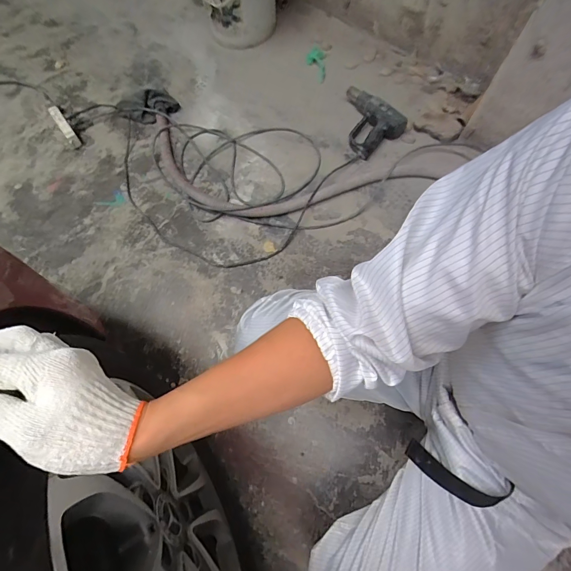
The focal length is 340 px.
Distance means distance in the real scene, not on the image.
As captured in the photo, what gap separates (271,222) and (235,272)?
0.619 feet

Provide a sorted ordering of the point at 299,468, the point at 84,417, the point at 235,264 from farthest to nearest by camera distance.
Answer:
the point at 235,264, the point at 299,468, the point at 84,417

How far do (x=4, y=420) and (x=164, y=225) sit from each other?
86.0cm

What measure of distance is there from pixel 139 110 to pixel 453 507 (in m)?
1.318

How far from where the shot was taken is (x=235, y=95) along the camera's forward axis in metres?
1.196

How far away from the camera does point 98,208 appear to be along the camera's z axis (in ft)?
3.516

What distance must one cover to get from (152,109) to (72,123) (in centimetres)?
30.3

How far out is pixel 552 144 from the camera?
8.17 inches

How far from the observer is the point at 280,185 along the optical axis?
3.549 feet

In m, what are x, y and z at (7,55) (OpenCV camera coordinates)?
(-1.102, -0.912, 1.353)

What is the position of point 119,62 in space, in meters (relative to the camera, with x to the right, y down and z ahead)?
(-0.644, -0.863, 1.322)

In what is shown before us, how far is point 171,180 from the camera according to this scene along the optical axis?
1.088 meters

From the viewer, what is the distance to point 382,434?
80.1cm

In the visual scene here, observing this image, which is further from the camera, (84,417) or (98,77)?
(98,77)

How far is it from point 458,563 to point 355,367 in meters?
0.340

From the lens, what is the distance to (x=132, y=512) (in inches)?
17.16

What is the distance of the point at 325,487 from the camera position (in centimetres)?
77.4

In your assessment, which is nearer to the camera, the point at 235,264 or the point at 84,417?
the point at 84,417

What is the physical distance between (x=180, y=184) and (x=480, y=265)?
0.999 metres

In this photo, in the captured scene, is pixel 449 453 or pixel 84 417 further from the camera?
pixel 449 453

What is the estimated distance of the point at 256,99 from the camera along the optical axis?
3.935ft

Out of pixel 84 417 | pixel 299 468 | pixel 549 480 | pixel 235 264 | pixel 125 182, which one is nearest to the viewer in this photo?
pixel 84 417

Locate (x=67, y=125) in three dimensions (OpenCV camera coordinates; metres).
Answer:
(-0.723, -0.530, 1.134)
